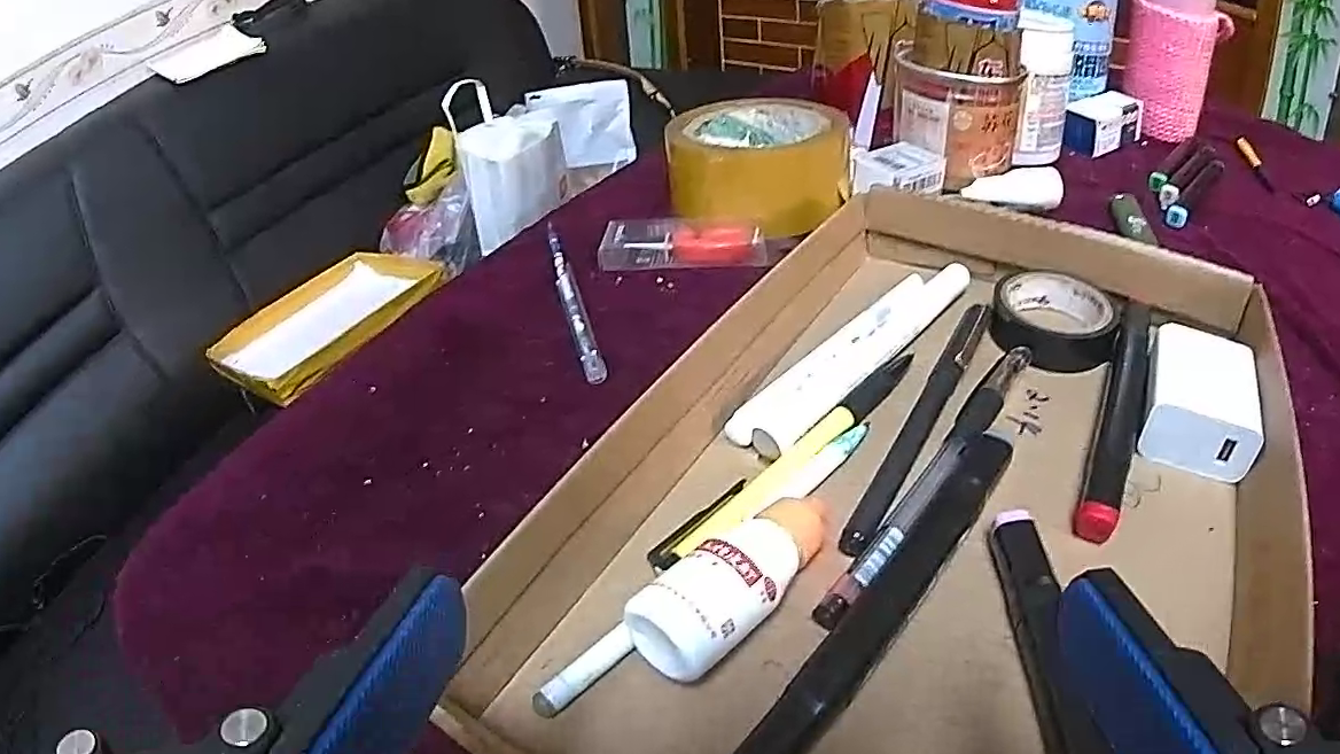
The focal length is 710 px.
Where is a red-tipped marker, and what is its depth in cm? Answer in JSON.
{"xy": [1109, 430], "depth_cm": 23.1}
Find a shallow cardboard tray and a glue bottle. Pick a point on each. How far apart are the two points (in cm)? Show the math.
Shallow cardboard tray: at (1279, 396), depth ≈ 21.0 cm
Glue bottle: at (723, 603), depth ≈ 17.3 cm
Offset across the image ≈ 20.6 cm
Depth offset = 21.0 − 17.3 = 3.7 cm
Distance = √(offset across the image² + depth offset²) = √(20.6² + 3.7²) = 20.9 cm
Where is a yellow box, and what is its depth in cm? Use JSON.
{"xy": [327, 327], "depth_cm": 79.8}
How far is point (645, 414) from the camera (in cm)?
22.4
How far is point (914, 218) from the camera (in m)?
0.34
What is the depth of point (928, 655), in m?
0.18
